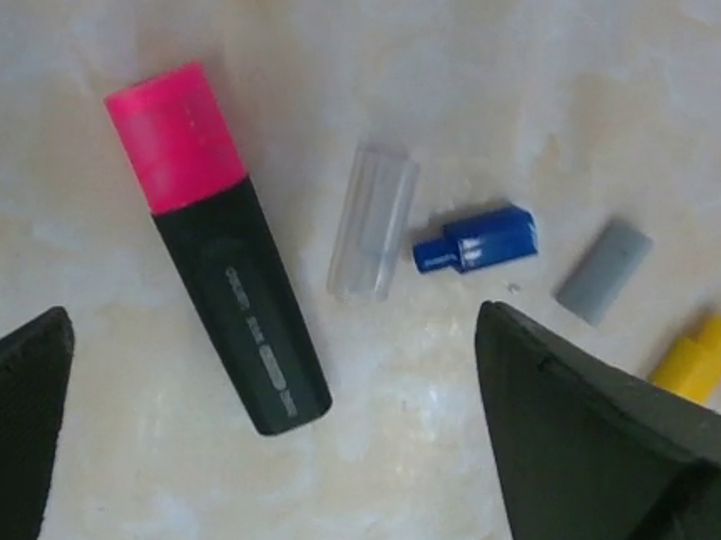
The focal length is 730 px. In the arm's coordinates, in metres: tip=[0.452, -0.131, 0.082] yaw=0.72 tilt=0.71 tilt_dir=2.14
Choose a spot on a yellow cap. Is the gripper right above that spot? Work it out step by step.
Yellow cap: pixel (693, 368)
Spot straight below the gripper: (258, 273)
Gap right in the image ≈ 0.134 m
Gap up in the image ≈ -0.035 m
Image right, in the arm's axes = (cos(yaw), sin(yaw)) = (cos(0.72), sin(0.72)) = (0.752, 0.659)
Image up, in the arm's axes = (-sin(yaw), cos(yaw)) = (-0.659, 0.752)
Move = gap right × image right + gap up × image up = 0.134 × (0.752, 0.659) + (-0.035) × (-0.659, 0.752) = (0.124, 0.062) m
Goal = tip + move = (0.452, -0.131) + (0.124, 0.062) = (0.576, -0.069) m
Distance to move = √(0.124² + 0.062²) = 0.139 m
Lined up (within 0.02 m)? 0.139 ≥ 0.02, so no
